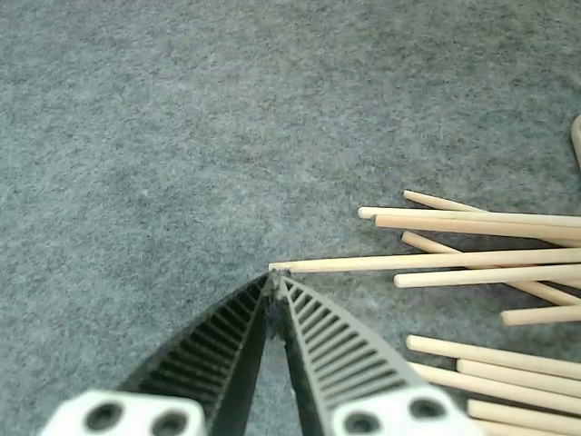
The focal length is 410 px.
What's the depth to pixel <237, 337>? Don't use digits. ten centimetres
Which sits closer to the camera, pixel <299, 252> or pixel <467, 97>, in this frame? pixel <299, 252>
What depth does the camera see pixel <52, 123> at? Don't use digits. twenty-five centimetres
